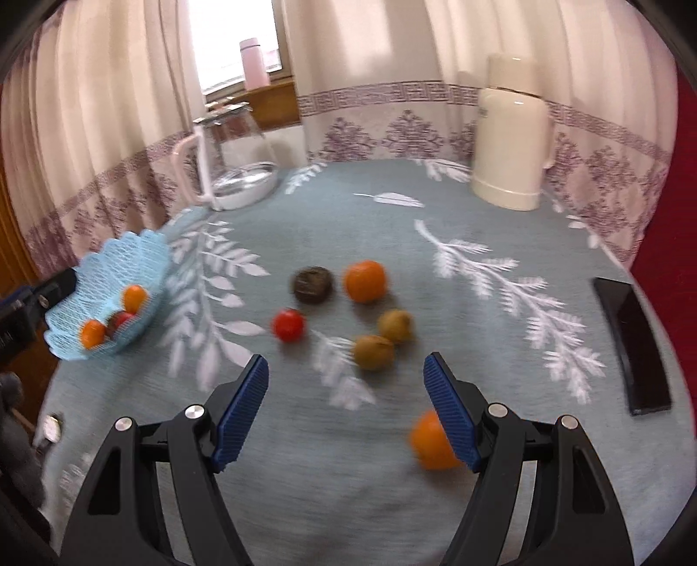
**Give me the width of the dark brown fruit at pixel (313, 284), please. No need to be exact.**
4 centimeters

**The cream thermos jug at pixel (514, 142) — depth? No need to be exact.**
29 centimeters

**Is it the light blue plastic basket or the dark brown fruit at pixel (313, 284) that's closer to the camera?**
The dark brown fruit

